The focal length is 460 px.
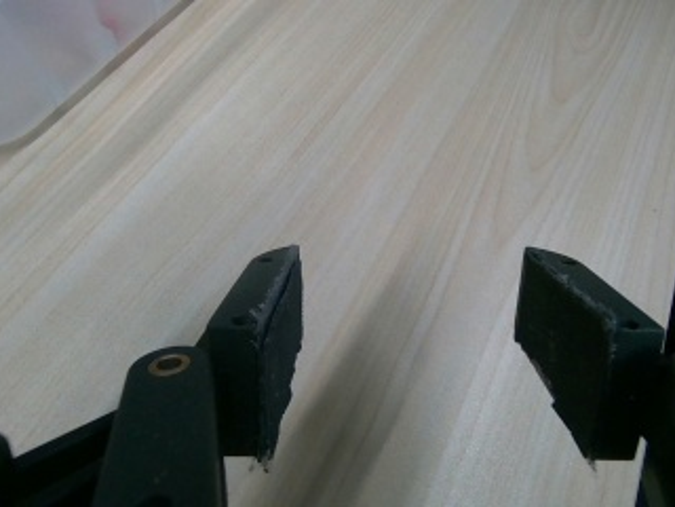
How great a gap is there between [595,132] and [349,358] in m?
0.149

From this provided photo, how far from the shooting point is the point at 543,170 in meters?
0.182

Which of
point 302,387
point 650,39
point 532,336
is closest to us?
point 532,336

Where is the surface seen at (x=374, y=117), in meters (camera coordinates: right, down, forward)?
(0.015, -0.055, 0.183)

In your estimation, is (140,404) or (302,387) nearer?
(140,404)

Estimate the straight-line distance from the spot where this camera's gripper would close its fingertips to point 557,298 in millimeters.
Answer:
37

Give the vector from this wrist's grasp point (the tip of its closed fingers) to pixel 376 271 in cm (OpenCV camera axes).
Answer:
(-0.5, -0.1, 4.3)

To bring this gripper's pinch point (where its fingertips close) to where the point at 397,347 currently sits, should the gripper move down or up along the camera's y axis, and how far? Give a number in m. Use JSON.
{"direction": "down", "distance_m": 0.022}

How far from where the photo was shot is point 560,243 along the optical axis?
0.168 m

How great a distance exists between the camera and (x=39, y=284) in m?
0.143

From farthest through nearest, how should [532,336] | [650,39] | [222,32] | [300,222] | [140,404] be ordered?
[650,39], [222,32], [300,222], [532,336], [140,404]

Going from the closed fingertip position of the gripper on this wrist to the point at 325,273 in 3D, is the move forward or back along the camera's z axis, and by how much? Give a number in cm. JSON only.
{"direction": "forward", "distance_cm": 4.1}

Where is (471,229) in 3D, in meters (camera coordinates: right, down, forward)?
(0.050, -0.009, 0.167)

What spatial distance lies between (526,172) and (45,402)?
18.0cm

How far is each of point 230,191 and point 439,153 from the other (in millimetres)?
81

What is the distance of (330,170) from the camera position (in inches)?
6.71

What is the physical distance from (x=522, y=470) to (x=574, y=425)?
67 mm

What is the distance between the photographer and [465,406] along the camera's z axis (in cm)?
14.0

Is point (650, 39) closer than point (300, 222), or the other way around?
point (300, 222)

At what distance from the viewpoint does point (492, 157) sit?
0.596 ft

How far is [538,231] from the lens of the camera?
17.0cm

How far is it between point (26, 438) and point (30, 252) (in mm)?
54

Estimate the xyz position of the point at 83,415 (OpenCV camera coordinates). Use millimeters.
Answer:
(-69, 44, 129)

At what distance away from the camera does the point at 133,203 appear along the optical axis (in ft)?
0.513

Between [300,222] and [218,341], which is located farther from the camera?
[300,222]

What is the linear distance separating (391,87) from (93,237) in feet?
0.410

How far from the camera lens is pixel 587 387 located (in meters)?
0.074
